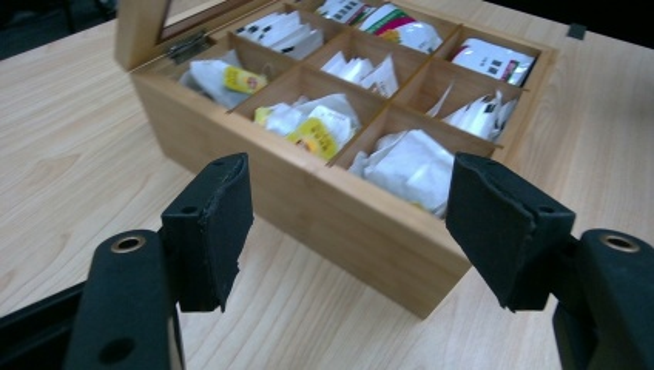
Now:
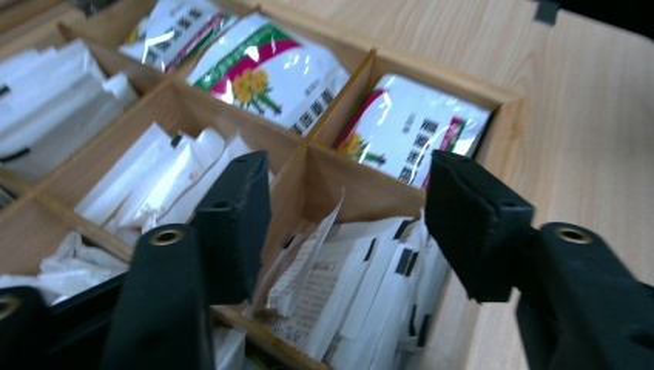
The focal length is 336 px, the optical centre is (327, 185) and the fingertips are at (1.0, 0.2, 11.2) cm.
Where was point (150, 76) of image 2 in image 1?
[335, 29]
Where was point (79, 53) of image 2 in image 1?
[297, 16]
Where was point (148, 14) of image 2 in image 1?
[322, 5]
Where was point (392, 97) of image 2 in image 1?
[473, 50]
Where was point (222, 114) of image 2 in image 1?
[379, 47]
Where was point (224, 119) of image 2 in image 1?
[379, 50]
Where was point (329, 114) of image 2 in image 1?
[437, 52]
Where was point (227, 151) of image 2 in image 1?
[381, 68]
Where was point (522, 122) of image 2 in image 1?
[554, 60]
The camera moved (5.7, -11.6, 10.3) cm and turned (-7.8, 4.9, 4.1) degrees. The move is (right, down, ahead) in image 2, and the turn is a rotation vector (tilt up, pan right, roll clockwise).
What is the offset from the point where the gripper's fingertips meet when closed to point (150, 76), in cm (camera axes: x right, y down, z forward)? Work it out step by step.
Match in image 1: (335, 29)
Lens distortion: small
With the camera's turn undone = (335, 29) rotated by (7.8, -4.9, -4.1) degrees = (292, -30)
Disparity in x = 292 − 150 = 142 px
Pixels from centre = 292 − 327 = -35 px
Depth = (focal length × move right − pixels from centre × move ahead) / disparity = (336 × 5.7 − (-35) × 10.3) / 142 = (1915.2 − (-360.5)) / 142 = 2275.7 / 142 = 16.0 cm
Right of the camera = (x − centre x) × depth / focal length = (150 − 327) × 16.0 / 336 = -8.4 cm
Down from the camera = (y − centre y) × depth / focal length = (76 − 185) × 16.0 / 336 = -5.2 cm
From the fingertips = (right, down, depth) − fingertips = (-8.4, -5.2, 16.0) − (1.0, 0.2, 11.2) = (-9.4, -5.4, 4.8) cm
Between the fingers? no
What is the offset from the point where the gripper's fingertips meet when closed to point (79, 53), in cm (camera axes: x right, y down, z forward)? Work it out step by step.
Match in image 1: (297, 16)
Lens distortion: small
With the camera's turn undone = (297, 16) rotated by (7.8, -4.9, -4.1) degrees = (249, -45)
Disparity in x = 249 − 79 = 170 px
Pixels from centre = 249 − 327 = -78 px
Depth = (focal length × move right − pixels from centre × move ahead) / disparity = (336 × 5.7 − (-78) × 10.3) / 170 = (1915.2 − (-803.4)) / 170 = 2718.6 / 170 = 16.0 cm
Right of the camera = (x − centre x) × depth / focal length = (79 − 327) × 16.0 / 336 = -11.8 cm
Down from the camera = (y − centre y) × depth / focal length = (53 − 185) × 16.0 / 336 = -6.3 cm
From the fingertips = (right, down, depth) − fingertips = (-11.8, -6.3, 16.0) − (1.0, 0.2, 11.2) = (-12.8, -6.5, 4.8) cm
Between the fingers? no
